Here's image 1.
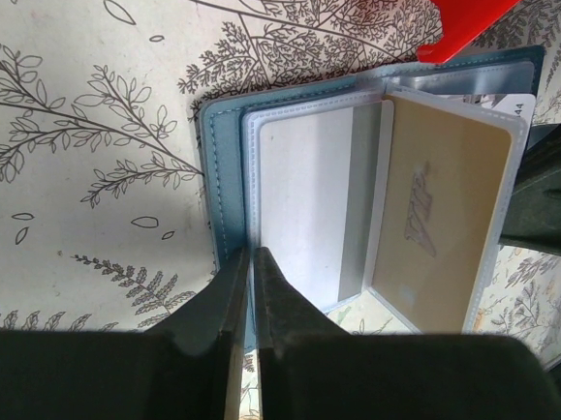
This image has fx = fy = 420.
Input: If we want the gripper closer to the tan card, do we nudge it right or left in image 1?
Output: Right
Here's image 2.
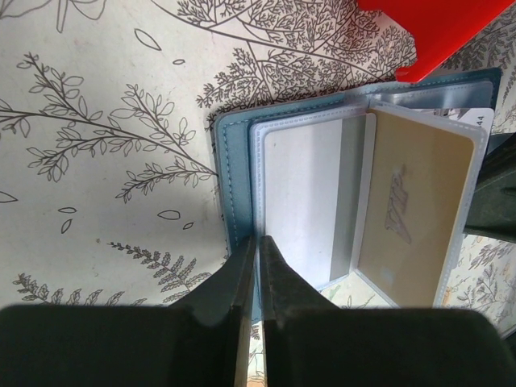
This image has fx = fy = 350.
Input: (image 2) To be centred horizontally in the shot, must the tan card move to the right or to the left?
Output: Left
